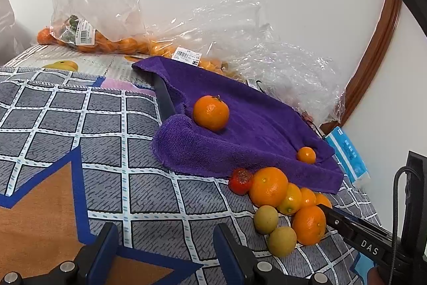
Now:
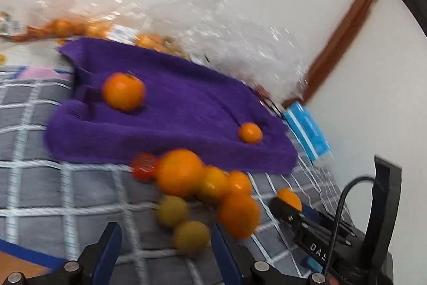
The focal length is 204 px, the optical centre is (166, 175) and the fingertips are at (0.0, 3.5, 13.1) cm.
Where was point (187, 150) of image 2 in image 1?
[274, 167]
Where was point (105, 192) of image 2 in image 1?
[211, 201]
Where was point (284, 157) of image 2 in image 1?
[333, 176]
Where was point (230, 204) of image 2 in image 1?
[305, 215]
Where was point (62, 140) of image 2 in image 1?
[175, 151]
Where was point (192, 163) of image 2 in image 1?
[281, 178]
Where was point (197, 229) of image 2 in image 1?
[288, 234]
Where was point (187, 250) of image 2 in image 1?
[279, 252]
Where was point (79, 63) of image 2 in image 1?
[167, 80]
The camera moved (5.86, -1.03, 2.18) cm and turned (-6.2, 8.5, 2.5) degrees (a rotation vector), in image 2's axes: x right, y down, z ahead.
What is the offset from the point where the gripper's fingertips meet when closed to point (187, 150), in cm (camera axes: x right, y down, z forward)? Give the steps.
In image 1: (274, 167)
Lens distortion: too large to triangulate
Depth ~ 16.6 cm
Right of the camera = (x - centre x) * depth / focal length = (187 - 166) * 16.6 / 204 = 1.7 cm
Down from the camera = (y - centre y) * depth / focal length = (150 - 175) * 16.6 / 204 = -2.0 cm
Offset = (right, down, depth) - fingertips = (1.7, -2.0, 16.6) - (0.0, 3.5, 13.1) = (1.7, -5.5, 3.5) cm
If I closed now, would that point be between the fingertips? no
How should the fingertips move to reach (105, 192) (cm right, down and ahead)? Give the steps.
In image 1: (211, 201)
Lens distortion: small
Without the rotation = (211, 201) rotated by (6.2, -8.5, -2.5) degrees = (180, 177)
Shift in x = 180 - 105 = 75 px
Pixels from centre = 180 - 166 = 14 px
Depth = (focal length * move right - pixels from centre * move ahead) / shift = (204 * 5.86 - 14 * 2.18) / 75 = (1195.44 - 30.52) / 75 = 1164.92 / 75 = 15.5 cm
Right of the camera ~ -4.8 cm
Down from the camera ~ 1.4 cm
Offset = (right, down, depth) - fingertips = (-4.8, 1.4, 15.5) - (0.0, 3.5, 13.1) = (-4.8, -2.1, 2.4) cm
If I closed now, would that point be between the fingertips? no
